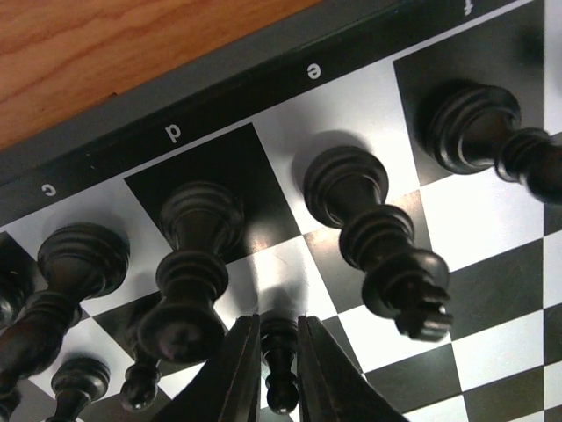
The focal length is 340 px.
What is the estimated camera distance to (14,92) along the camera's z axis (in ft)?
0.26

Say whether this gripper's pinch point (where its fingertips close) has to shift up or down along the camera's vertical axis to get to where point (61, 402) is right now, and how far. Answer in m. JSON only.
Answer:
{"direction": "down", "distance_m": 0.018}

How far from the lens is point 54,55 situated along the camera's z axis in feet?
0.26

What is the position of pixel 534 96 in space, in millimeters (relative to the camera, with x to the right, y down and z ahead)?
(58, -26, 77)

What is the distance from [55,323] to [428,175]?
0.09 m

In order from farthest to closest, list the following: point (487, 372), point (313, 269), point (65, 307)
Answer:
point (487, 372)
point (313, 269)
point (65, 307)

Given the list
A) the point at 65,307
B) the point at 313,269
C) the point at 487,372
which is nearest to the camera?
the point at 65,307

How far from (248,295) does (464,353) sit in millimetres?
81

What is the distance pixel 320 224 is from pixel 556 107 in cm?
6.1

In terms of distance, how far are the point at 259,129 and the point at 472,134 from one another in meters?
0.04

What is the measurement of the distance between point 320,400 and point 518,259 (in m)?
0.08

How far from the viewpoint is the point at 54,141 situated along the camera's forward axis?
7.1cm

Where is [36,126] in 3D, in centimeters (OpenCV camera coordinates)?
(-6.0, -2.2, 8.5)

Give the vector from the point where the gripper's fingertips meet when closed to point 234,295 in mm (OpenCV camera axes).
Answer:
(-13, -11, 1)

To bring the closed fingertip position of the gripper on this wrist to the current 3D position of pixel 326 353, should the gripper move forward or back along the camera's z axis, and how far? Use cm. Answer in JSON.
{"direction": "back", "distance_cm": 2.7}

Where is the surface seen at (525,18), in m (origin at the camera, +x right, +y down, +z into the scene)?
(0.050, -0.039, 0.069)

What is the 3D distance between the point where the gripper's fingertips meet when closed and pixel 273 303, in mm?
9

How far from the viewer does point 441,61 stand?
0.233ft

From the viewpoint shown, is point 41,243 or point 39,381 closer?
point 41,243

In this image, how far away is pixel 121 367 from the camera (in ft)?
0.34

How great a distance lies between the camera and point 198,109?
7.1 cm

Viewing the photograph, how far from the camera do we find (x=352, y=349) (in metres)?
0.11

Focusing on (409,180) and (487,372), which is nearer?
(409,180)

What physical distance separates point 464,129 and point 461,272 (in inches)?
1.96

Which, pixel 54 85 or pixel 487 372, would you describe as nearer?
pixel 54 85

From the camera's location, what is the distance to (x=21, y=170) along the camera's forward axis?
7.3 centimetres

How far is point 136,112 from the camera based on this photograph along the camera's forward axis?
70mm
